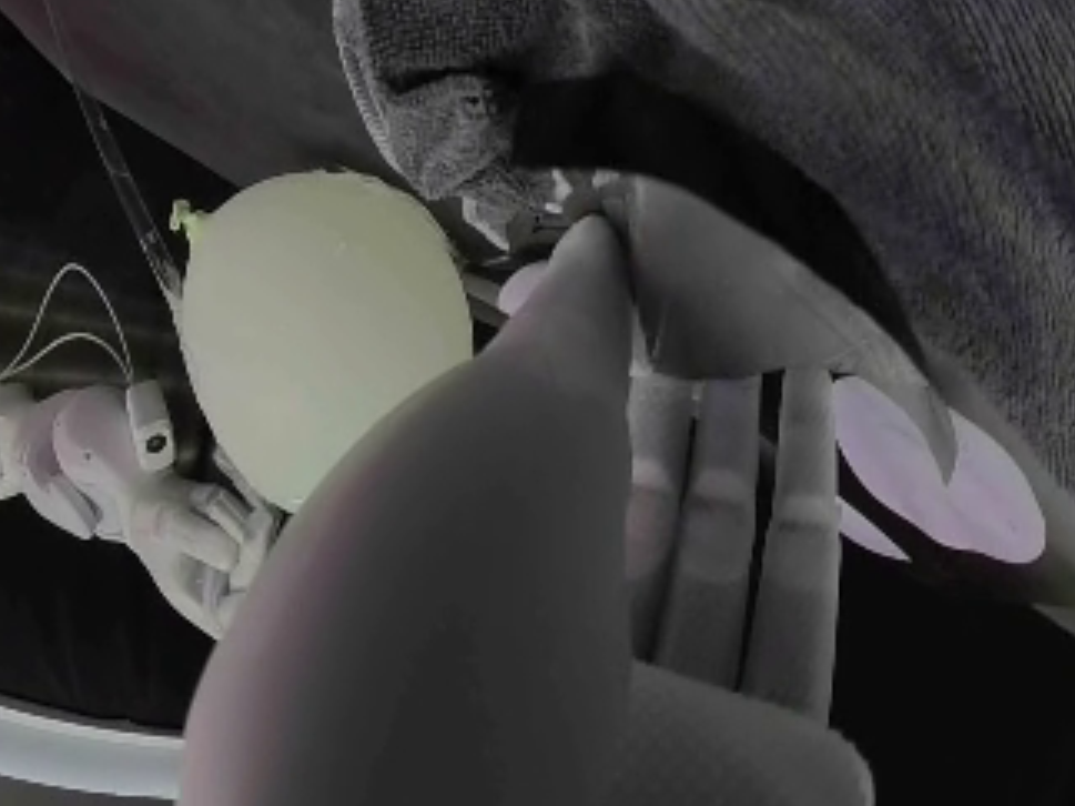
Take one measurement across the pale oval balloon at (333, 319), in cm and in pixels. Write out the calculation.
Physical span ≈ 14.6 cm
Opposite edges: (194, 385), (453, 263)
Apparent span = √((453 - 194)² + (385 - 263)²) = 286 px
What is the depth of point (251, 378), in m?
0.203
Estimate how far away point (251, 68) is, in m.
0.172
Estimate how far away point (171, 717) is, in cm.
125.5
